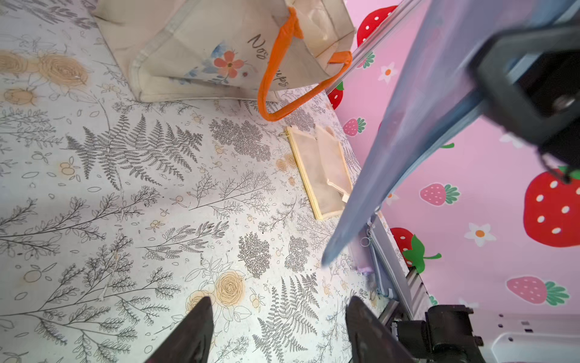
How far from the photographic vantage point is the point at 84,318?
0.577 feet

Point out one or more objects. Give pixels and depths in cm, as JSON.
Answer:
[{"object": "table", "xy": [278, 304], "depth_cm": 29.9}, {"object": "cream bag", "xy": [204, 47], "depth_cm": 25.8}]

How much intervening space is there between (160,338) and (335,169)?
46.6cm

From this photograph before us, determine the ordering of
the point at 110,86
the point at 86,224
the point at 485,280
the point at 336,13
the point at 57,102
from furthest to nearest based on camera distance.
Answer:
the point at 485,280 → the point at 336,13 → the point at 110,86 → the point at 57,102 → the point at 86,224

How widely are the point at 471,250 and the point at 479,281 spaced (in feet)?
0.26

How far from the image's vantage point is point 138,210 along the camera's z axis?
23.4cm

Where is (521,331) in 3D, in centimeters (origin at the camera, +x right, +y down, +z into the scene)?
(37.4, 20.9, 31.7)

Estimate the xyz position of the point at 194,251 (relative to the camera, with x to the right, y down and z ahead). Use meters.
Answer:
(-0.111, 0.074, 0.254)

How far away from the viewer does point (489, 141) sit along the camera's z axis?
21.14 inches

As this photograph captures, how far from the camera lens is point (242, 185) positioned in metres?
0.34

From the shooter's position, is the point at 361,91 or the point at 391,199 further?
the point at 361,91

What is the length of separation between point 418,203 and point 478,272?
221 mm

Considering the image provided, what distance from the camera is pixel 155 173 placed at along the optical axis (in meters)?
0.26

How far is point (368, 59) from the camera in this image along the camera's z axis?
0.74m

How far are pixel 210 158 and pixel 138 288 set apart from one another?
0.615 feet

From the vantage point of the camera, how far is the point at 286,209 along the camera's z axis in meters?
0.39

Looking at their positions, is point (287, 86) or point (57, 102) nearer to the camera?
point (57, 102)

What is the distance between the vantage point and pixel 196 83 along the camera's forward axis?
35.6 centimetres
